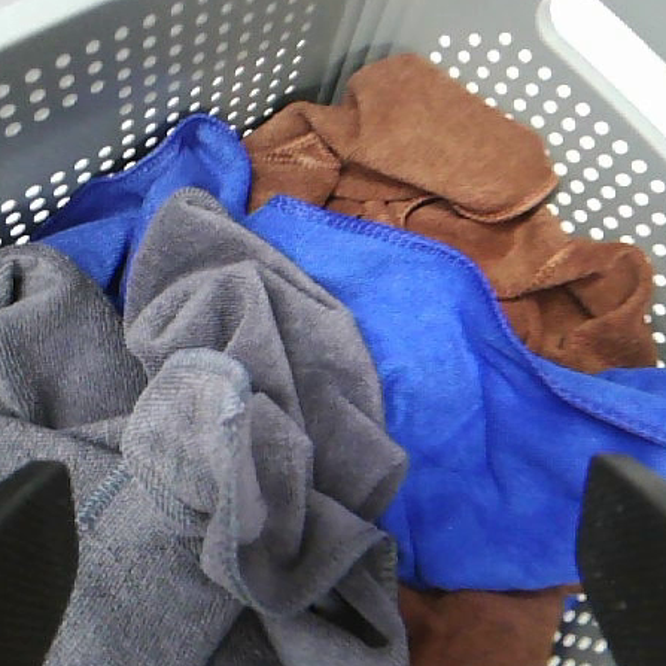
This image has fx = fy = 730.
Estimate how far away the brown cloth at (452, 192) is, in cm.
31.0
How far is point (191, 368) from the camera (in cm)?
19.4
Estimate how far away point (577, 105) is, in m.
0.29
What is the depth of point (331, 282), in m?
0.29
